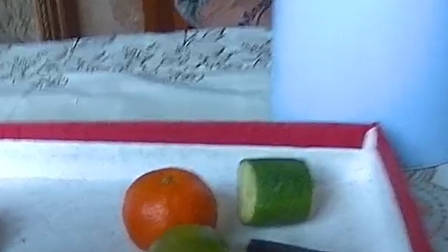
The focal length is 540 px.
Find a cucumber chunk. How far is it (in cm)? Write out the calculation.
Location: (275, 192)
Edges: (276, 157), (276, 226)
Size in the image = 226 − 157 = 69 px
Real size ≈ 3.3 cm
Distance from the camera = focal length × real size ÷ size in the image = 540 × 3.3 ÷ 69 = 25.8 cm
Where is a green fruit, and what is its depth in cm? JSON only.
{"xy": [186, 251], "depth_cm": 20.2}
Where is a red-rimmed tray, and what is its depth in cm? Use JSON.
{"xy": [399, 192], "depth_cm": 23.5}
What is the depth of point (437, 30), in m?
0.292
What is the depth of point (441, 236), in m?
0.251
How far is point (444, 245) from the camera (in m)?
0.243
